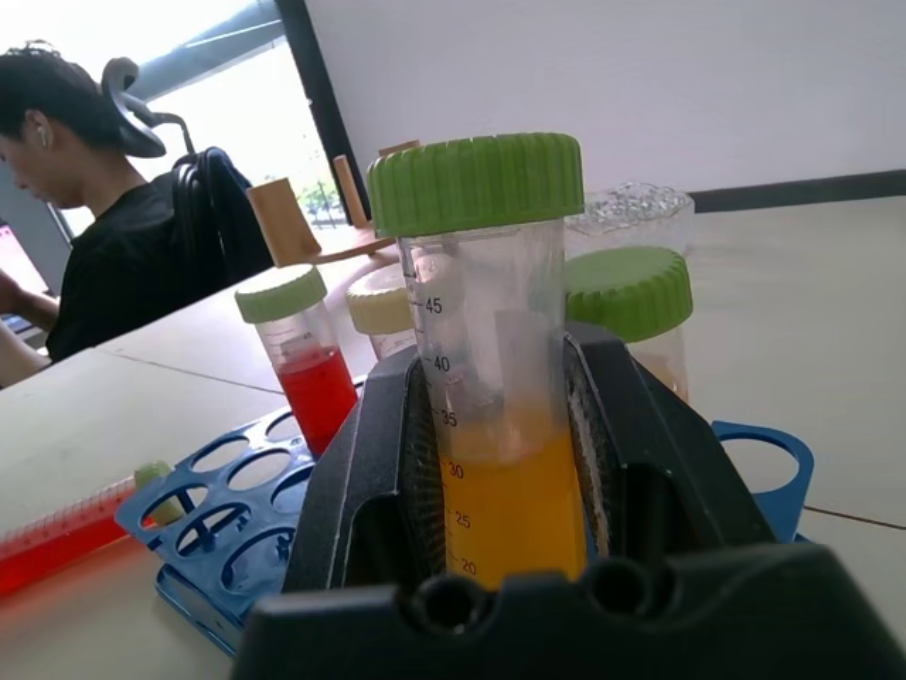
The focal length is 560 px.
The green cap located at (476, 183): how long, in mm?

About 32 mm

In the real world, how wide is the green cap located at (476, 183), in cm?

About 1.2 cm

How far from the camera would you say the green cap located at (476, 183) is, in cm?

About 7.6 cm

